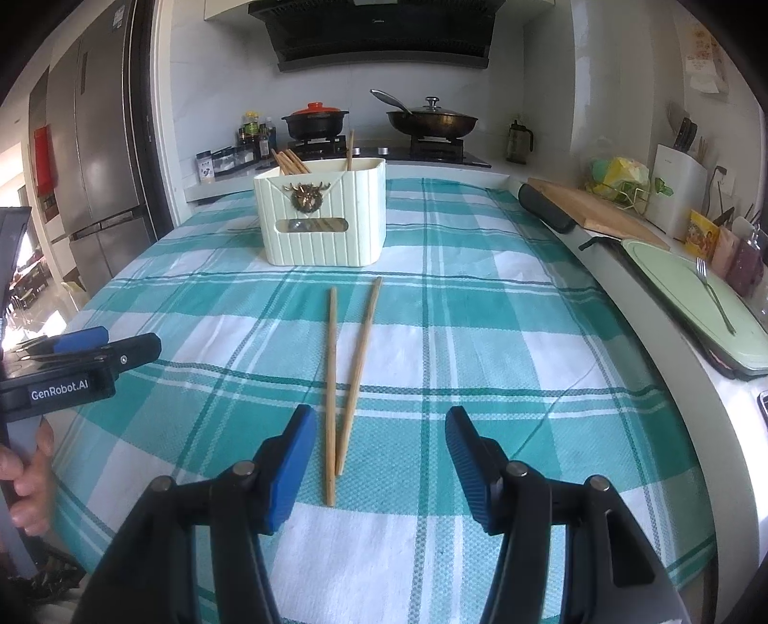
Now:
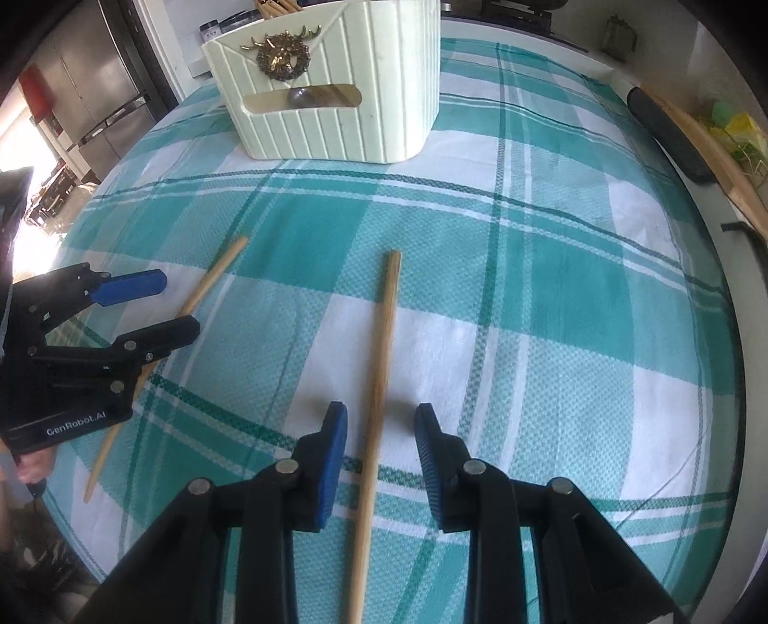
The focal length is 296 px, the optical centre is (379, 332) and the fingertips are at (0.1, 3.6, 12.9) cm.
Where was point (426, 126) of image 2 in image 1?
[380, 244]
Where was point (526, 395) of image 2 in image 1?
[455, 349]
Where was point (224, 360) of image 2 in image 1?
[282, 357]
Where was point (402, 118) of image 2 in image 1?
[368, 239]
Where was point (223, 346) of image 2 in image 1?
[280, 351]
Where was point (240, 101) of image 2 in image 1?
[274, 223]
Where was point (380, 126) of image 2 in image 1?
[357, 243]
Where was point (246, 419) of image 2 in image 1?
[303, 379]
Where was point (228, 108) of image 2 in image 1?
[263, 228]
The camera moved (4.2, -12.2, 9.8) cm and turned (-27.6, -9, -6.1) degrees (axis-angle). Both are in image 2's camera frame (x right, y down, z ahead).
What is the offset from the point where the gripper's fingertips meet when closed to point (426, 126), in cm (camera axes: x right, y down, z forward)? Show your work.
In image 1: (380, 244)
Lens distortion: too large to triangulate
Depth ≈ 18.4 cm
Right of the camera ≈ 3.6 cm
Down from the camera ≈ -15.8 cm
Offset = (right, down, depth) - fingertips = (3.6, -15.8, 18.4) - (0.1, 3.6, 12.9) = (3.5, -19.4, 5.5) cm
If I closed now, would that point be between the fingertips? no
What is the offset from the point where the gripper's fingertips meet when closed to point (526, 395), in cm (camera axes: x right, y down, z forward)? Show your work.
In image 1: (455, 349)
Lens distortion: noticeable, but triangulation still works here
Corrected for the turn = (455, 349) rotated by (27.6, 9, 6.1) degrees = (523, 207)
Parallax in y = 207 - 395 = -188 px
Pixels from centre = 207 - 332 = -125 px
Depth = (focal length × move down - pixels from centre × move ahead) / parallax = (296 × (-12.2) - (-125) × 9.8) / (-188) = (-3611.2 - (-1225)) / (-188) = -2386.2 / (-188) = 12.7 cm
Right of the camera ≈ 7.1 cm
Down from the camera ≈ 3.0 cm
Offset = (right, down, depth) - fingertips = (7.1, 3.0, 12.7) - (0.1, 3.6, 12.9) = (7.0, -0.6, -0.2) cm
If I closed now, would that point be between the fingertips? no
